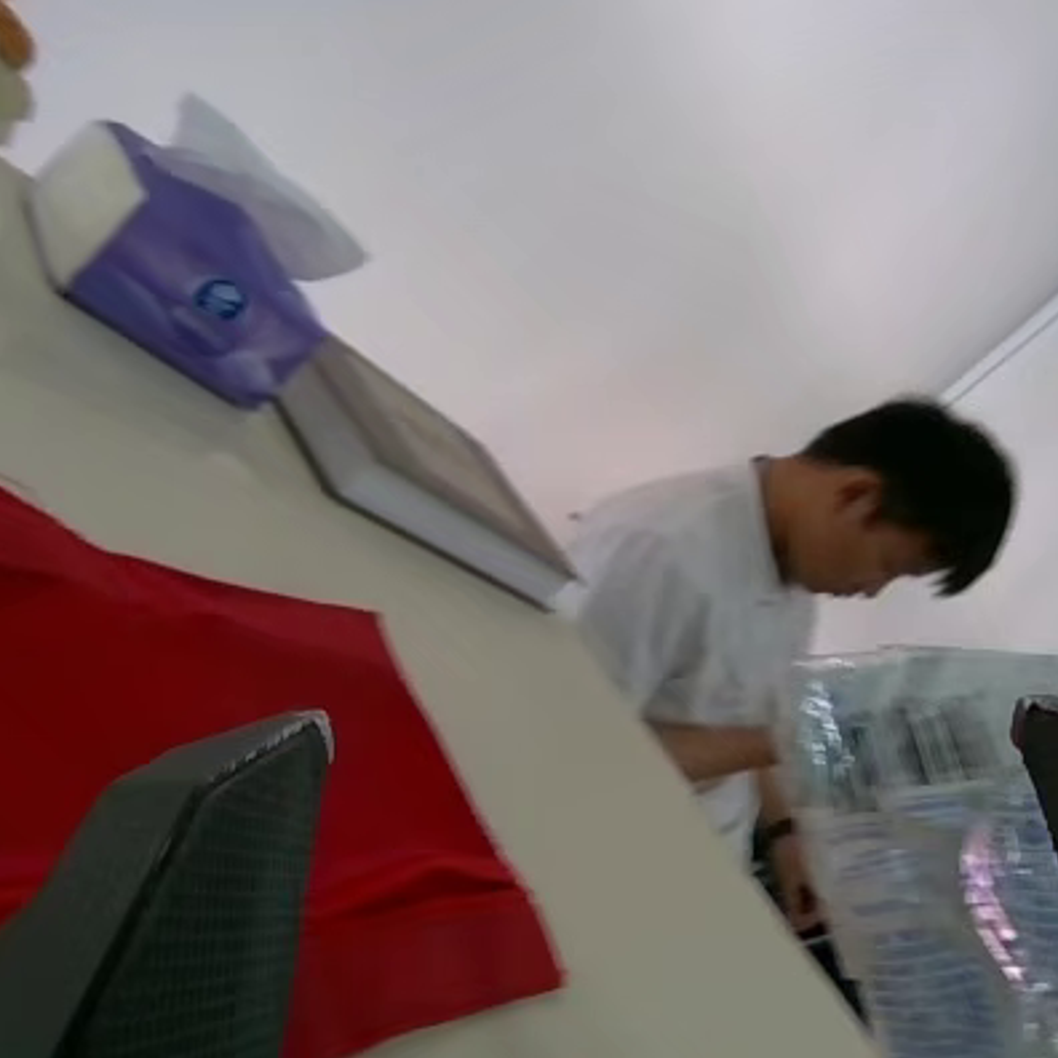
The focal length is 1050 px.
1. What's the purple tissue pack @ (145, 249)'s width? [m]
0.081
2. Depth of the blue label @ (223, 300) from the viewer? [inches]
20.4
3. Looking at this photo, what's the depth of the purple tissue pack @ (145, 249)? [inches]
19.1
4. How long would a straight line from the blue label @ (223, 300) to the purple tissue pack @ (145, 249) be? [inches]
1.7
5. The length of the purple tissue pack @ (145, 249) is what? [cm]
15.4
